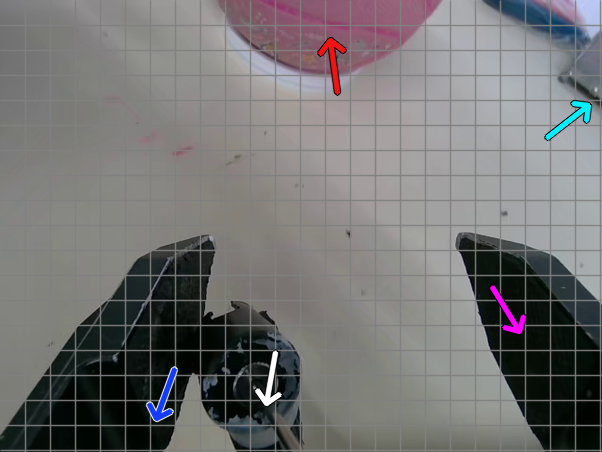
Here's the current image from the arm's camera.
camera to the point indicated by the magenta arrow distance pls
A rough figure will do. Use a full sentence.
From the viewpoint of this photo, the point indicated by the magenta arrow is 0.07m away.
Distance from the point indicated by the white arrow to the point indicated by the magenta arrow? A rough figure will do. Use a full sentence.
In the real scene, the point indicated by the magenta arrow and the point indicated by the white arrow are separated by 0.05m, point to point.
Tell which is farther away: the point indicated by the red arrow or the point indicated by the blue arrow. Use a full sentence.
Between the point indicated by the red arrow and the point indicated by the blue arrow, the greater distance from the camera belongs to the point indicated by the red arrow.
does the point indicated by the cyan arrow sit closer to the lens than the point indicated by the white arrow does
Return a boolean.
False
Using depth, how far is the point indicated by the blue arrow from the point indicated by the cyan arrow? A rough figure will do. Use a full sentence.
The real-world distance between the point indicated by the blue arrow and the point indicated by the cyan arrow is approximately 0.55m.
